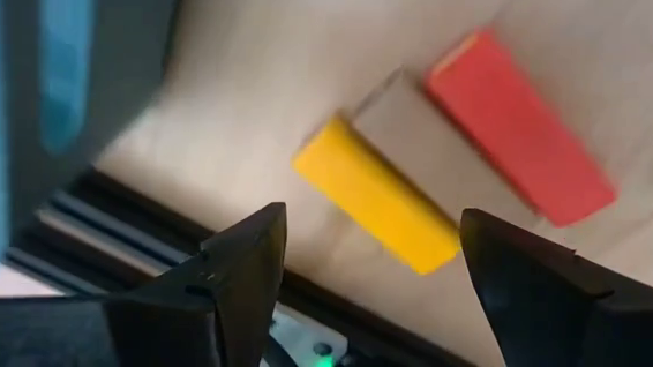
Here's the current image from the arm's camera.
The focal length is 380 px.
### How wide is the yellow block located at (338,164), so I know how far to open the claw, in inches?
1.0 inches

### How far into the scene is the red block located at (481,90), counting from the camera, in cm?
12.1 centimetres

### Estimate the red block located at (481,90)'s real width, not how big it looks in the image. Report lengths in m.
0.025 metres

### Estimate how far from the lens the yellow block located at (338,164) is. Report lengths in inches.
5.6 inches

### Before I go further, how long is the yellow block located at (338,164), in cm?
7.4 centimetres

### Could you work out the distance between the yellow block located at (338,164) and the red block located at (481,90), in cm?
5.7 centimetres

